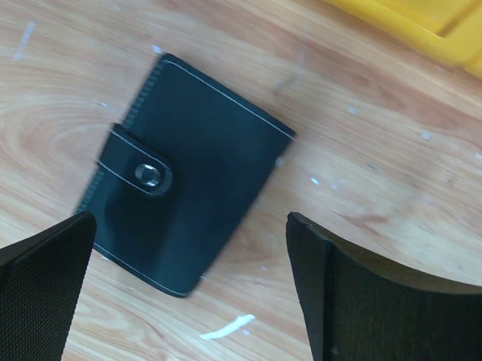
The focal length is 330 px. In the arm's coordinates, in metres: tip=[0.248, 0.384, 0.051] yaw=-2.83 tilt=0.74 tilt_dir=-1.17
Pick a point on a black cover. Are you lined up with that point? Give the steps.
Black cover: at (193, 131)
Where the gripper would land if lowered straight down: (193, 214)
Gap right in the image ≈ 0.000 m
Gap up in the image ≈ 0.041 m
Image right, in the arm's axes = (cos(yaw), sin(yaw)) = (cos(-2.83), sin(-2.83)) = (-0.952, -0.307)
Image up, in the arm's axes = (-sin(yaw), cos(yaw)) = (0.307, -0.952)
Move = gap right × image right + gap up × image up = 0.000 × (-0.952, -0.307) + 0.041 × (0.307, -0.952) = (0.013, -0.039) m
Goal = tip + move = (0.248, 0.384) + (0.013, -0.039) = (0.261, 0.345) m
Distance to move = √(0.013² + (-0.039)²) = 0.041 m
Lined up (within 0.02 m)? 0.041 ≥ 0.02, so no
